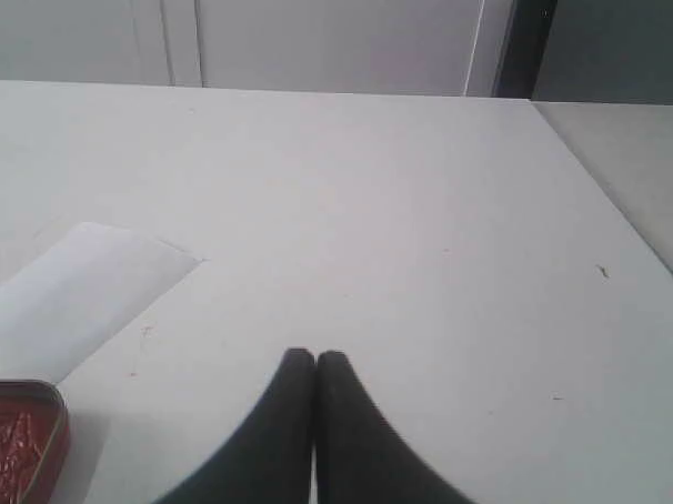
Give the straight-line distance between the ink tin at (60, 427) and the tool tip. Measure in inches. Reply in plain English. The ink tin at (60, 427) lies roughly 7.9 in from the fingertips.
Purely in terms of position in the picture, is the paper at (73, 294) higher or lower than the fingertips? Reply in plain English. In the picture, the paper at (73, 294) appears higher than the fingertips.
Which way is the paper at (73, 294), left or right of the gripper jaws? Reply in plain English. To reach the paper at (73, 294), the hand has to go left.
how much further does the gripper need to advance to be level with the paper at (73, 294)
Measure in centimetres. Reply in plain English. Looking down the gripper's axis, the fingertips are behind the paper at (73, 294) by 23.3 cm.
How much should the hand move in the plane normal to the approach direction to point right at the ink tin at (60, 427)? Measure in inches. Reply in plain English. Aligning the claw with the ink tin at (60, 427) in the gripper's frame takes 4.9 in to the left and 4.1 in down.
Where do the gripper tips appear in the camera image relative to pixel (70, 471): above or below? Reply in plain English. The gripper tips appear above pixel (70, 471) in the camera image.
